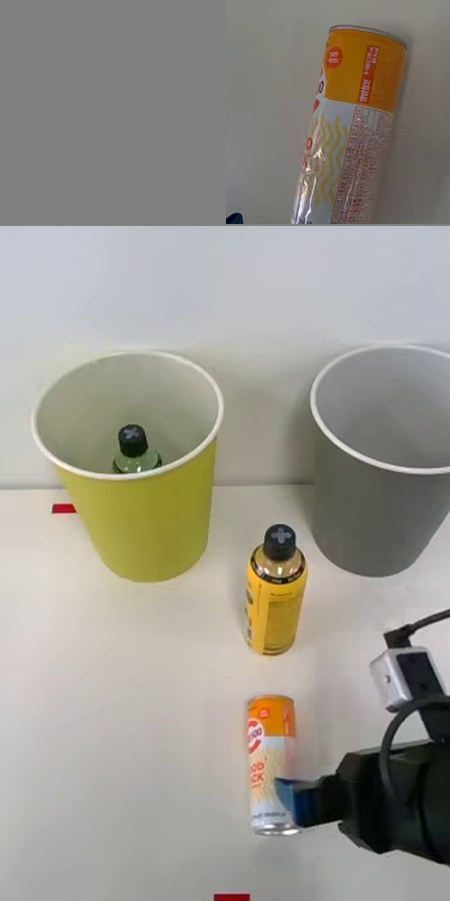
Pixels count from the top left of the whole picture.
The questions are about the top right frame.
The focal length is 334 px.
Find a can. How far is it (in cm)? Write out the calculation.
Location: (351, 137)
Edge pixels: (308, 130), (389, 147)
Apparent size = √((389 − 308)² + (147 − 130)²) = 83 px
Physical size ≈ 5.2 cm
Distance from the camera = focal length × physical size ÷ apparent size = 334 × 5.2 ÷ 83 = 20.9 cm
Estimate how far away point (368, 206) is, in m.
0.20
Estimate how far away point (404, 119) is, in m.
0.23
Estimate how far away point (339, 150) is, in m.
0.20
